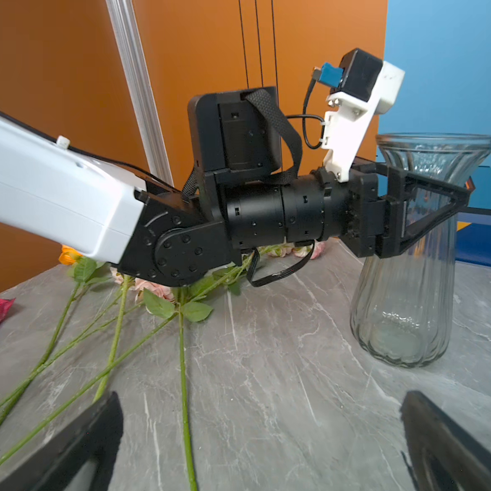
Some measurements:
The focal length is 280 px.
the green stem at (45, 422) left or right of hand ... left
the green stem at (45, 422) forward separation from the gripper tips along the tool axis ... 0.127 m
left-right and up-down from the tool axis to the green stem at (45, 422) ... 0.224 m to the left, then 0.204 m down
